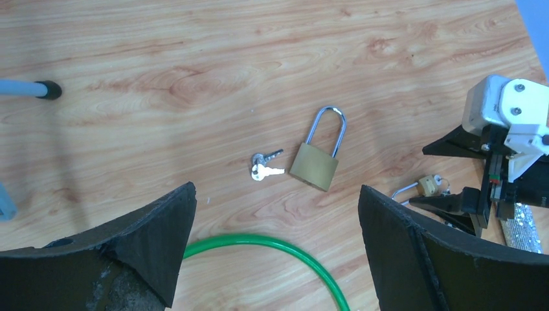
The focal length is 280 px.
In the left-right direction, the key at (x=261, y=172) is displaced from the claw by 2 centimetres to the left.
The forward offset of the brass padlock from the gripper's fingertips along the tool axis is 14 centimetres.
Aligning the TCP with the brass padlock requires a shift to the right.
Projected onto the approach axis, the distance from the fingertips to the key at (x=261, y=172) comes to 13 centimetres.
